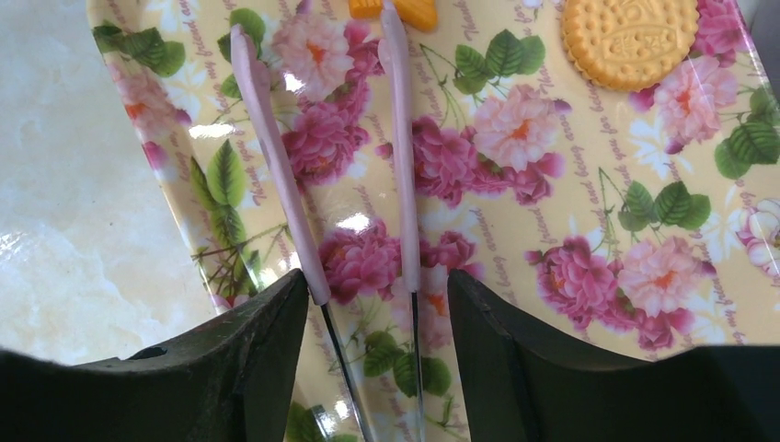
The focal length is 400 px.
- Does moving the flower-patterned tray located at (600, 203) to the image centre require increasing its x-coordinate?
= no
- In the picture, is moving to the flower-patterned tray located at (600, 203) from the centre a move towards or away from the left edge?
= away from
- Say the orange snack located at (629, 37) is blown rightward. Does it drift toward the edge or the middle of the image?
= the edge
- Shifting the gripper to the camera's right: is that moving closer to the orange snack located at (629, 37)?
= yes
